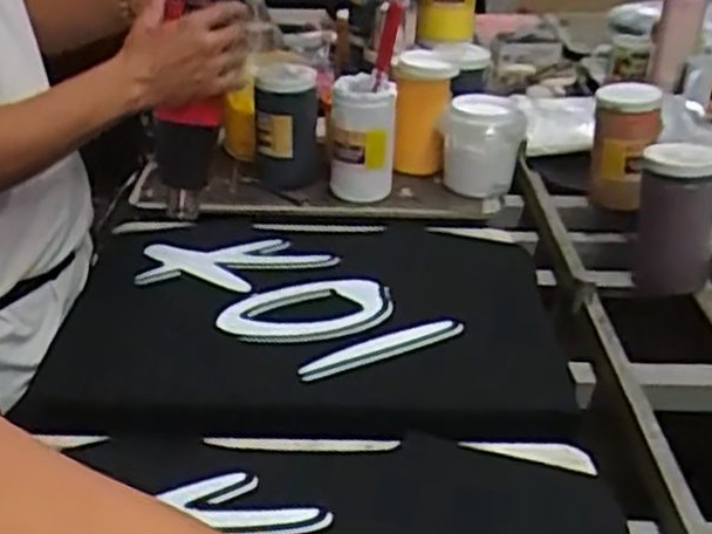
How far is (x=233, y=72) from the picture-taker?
89.9cm

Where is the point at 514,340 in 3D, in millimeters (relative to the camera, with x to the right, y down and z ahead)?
(192, 89, 1053)

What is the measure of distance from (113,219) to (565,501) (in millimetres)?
758

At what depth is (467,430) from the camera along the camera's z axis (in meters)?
0.850

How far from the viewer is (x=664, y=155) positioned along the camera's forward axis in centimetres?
109.4

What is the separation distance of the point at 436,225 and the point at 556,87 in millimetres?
756

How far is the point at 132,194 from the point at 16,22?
1.345 feet

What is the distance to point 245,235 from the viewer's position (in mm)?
1186

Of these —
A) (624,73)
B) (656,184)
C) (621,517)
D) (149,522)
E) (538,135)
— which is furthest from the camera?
(624,73)

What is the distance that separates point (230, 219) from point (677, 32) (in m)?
1.332

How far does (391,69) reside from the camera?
1.306 meters

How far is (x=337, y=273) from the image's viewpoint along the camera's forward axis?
3.701ft

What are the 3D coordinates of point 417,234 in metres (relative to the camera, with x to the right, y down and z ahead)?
(0.084, -0.044, 1.192)

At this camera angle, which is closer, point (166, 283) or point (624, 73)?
point (166, 283)

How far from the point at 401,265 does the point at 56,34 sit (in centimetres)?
52.8

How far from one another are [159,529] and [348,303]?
0.777m

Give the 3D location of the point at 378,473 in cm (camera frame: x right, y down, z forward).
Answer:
(2.2, 19.7, 82.5)

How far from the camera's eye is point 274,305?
3.417 feet

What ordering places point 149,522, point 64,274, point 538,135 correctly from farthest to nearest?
point 538,135 → point 64,274 → point 149,522

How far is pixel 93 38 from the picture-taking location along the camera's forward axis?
3.328 ft

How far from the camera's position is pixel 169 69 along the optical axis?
0.833 m

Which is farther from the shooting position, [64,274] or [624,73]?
[624,73]

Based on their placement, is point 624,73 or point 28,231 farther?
point 624,73
